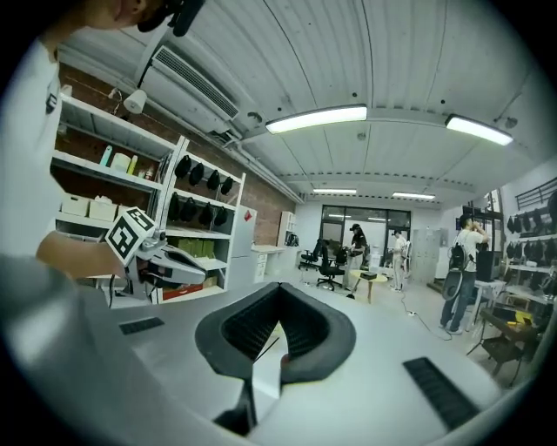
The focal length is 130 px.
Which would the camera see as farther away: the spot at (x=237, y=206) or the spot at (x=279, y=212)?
The spot at (x=279, y=212)

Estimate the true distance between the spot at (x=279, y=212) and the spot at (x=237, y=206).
About 268cm

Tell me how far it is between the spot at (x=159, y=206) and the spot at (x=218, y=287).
About 147cm

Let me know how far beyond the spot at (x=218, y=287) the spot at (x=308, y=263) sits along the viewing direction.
About 311cm

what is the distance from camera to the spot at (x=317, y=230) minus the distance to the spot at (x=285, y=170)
About 156cm

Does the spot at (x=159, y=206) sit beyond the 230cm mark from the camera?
Nope

